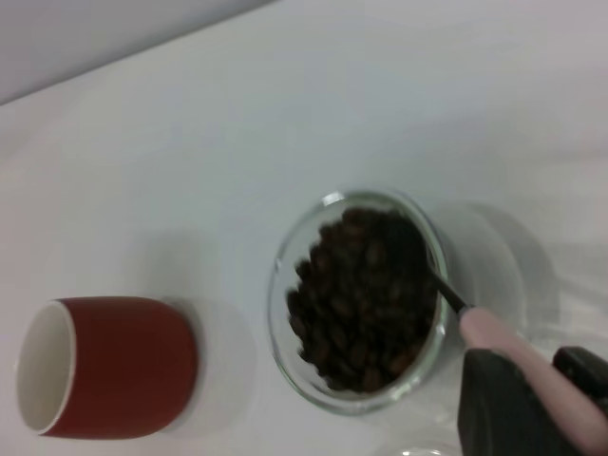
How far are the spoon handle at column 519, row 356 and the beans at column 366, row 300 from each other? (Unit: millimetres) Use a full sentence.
The distance from the spoon handle at column 519, row 356 to the beans at column 366, row 300 is 104 mm.
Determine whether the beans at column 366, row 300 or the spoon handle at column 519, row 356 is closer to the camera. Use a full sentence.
For the beans at column 366, row 300 versus the spoon handle at column 519, row 356, closer to the camera is the spoon handle.
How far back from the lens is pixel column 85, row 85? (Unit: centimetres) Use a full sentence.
From the viewpoint of this photo, pixel column 85, row 85 is 59.6 cm away.
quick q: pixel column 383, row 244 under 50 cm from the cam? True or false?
True
